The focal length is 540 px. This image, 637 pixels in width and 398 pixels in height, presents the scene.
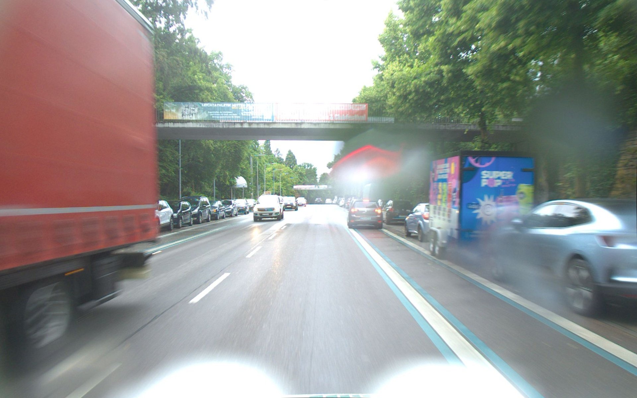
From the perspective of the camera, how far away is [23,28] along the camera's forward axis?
455cm

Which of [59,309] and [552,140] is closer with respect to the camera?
[59,309]

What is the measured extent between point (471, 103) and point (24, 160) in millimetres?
21002

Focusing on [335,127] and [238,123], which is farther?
[238,123]

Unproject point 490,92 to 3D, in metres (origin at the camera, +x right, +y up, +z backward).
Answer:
(6.78, 4.00, -21.78)

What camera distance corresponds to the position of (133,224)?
7.00 meters

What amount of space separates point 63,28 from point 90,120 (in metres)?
0.96

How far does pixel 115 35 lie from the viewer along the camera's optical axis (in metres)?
6.63

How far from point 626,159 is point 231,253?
1706 cm

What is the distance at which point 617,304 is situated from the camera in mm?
7072

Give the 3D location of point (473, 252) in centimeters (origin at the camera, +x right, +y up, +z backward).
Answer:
(354, -127, -1270)

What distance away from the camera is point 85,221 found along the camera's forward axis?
5536 mm

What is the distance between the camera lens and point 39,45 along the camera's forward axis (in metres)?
4.88

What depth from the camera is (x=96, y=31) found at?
6.04 meters

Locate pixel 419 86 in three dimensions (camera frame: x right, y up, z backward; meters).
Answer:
(4.17, 4.55, -23.34)

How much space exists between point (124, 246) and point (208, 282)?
2.67 m

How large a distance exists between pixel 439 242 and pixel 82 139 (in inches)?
402

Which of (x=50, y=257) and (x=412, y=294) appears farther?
(x=412, y=294)

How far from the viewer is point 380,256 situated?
14.1 meters

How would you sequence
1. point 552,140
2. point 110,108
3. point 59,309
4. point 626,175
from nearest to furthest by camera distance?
point 59,309 < point 110,108 < point 626,175 < point 552,140

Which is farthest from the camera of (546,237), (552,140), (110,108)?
(552,140)

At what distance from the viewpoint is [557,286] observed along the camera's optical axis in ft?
26.7

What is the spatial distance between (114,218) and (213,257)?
24.9ft
